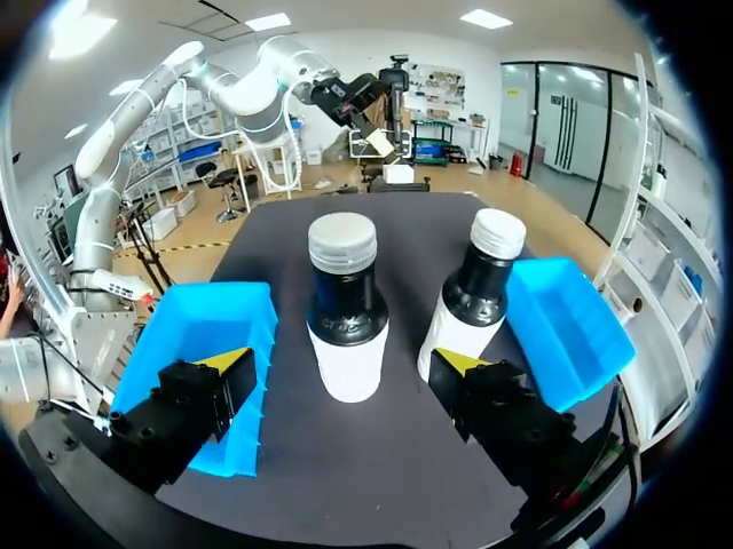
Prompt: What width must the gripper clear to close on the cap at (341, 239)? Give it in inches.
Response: 1.5 inches.

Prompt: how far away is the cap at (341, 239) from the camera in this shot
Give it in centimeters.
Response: 12.8 centimeters.

